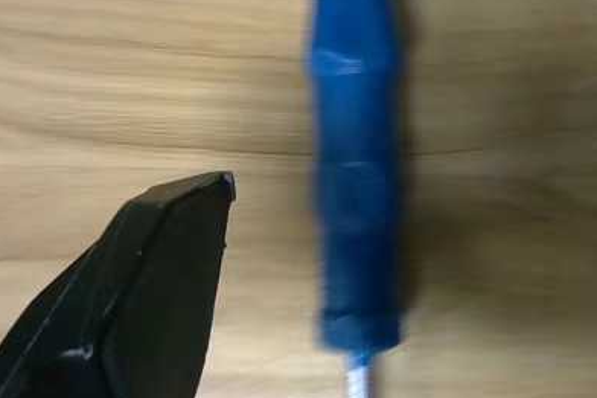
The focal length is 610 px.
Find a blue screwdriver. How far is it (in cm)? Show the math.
Pixel: (357, 185)
Endpoints: (314, 179), (399, 179)
Apparent size = 399 − 314 = 85 px
True size ≈ 1.8 cm
Depth = focal length × true size / apparent size = 610 × 1.8 / 85 = 12.9 cm
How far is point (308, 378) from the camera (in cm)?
13.1
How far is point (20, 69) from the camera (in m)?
0.146
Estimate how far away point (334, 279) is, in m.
0.124
